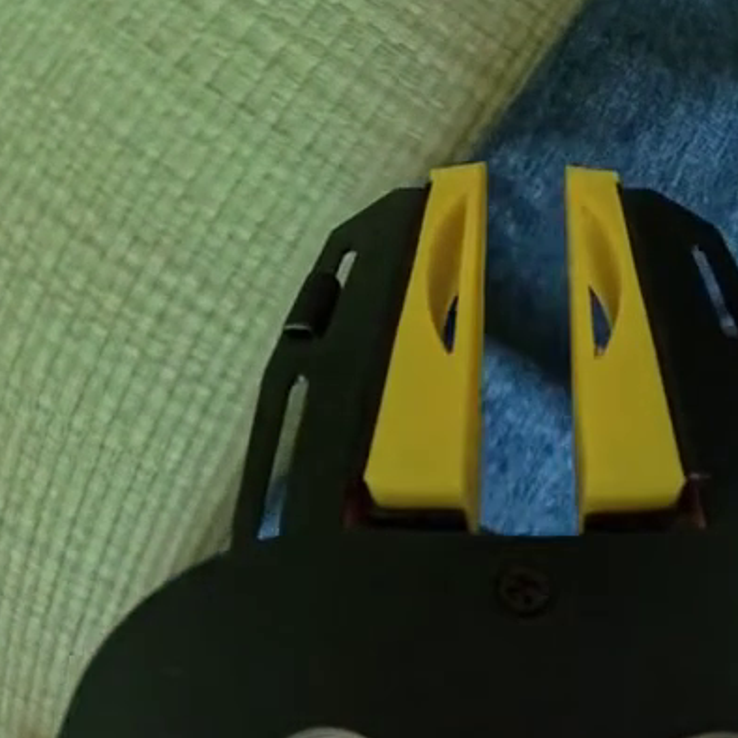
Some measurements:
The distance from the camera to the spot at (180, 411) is 18.8 cm.
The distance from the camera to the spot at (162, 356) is 18.3 cm.
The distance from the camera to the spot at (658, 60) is 17.0 cm.
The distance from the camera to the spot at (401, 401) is 8.1 cm.
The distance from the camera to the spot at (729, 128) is 17.7 cm.
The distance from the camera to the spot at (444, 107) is 17.3 cm.
